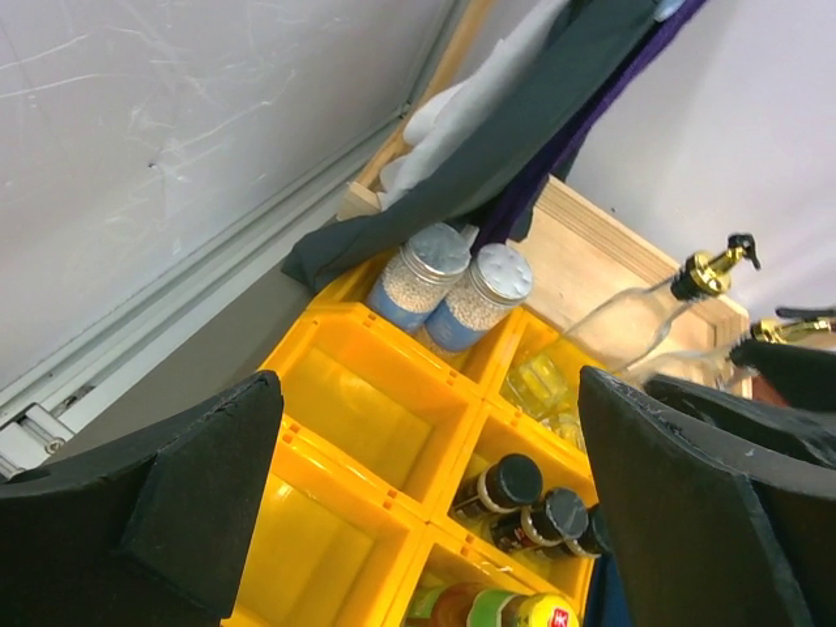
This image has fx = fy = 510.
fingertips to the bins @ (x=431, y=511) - 11 inches.
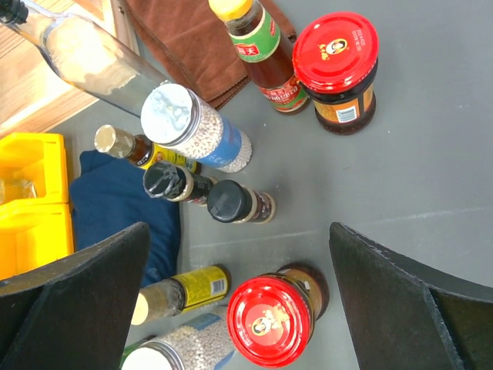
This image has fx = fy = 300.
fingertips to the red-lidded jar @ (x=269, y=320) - 4 inches.
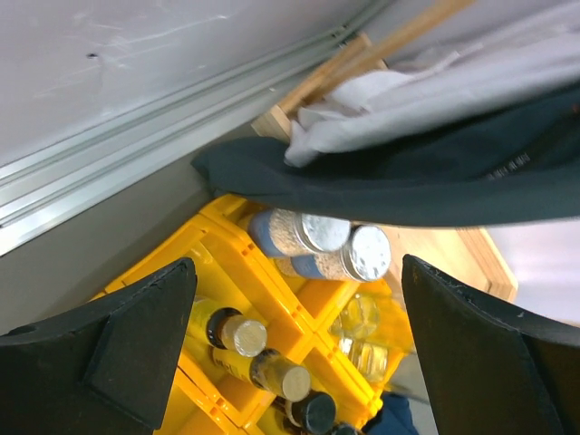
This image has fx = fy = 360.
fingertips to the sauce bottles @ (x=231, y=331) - 6 inches.
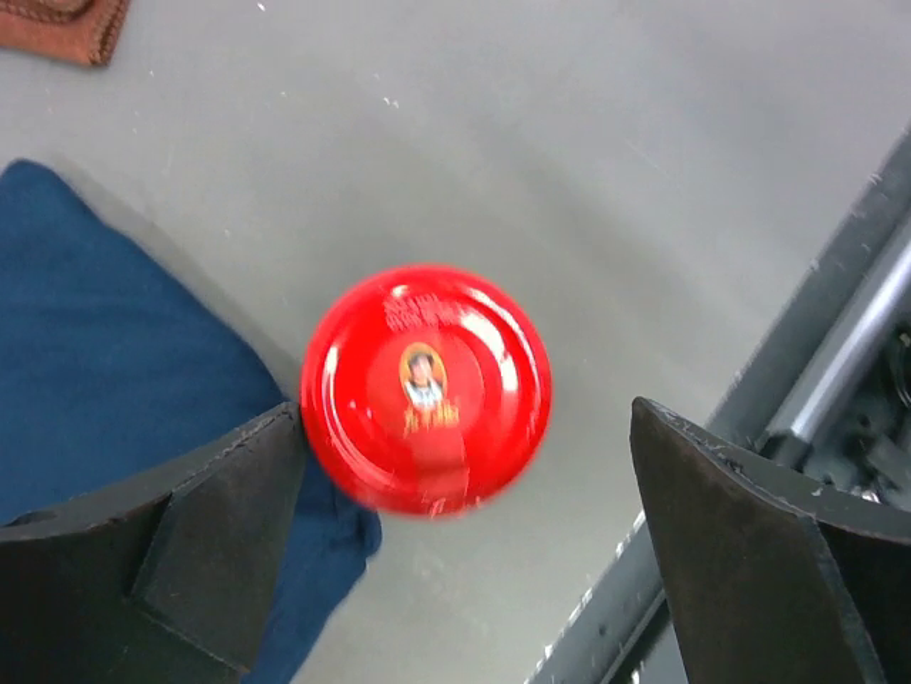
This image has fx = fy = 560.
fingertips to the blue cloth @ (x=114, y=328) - 7 inches.
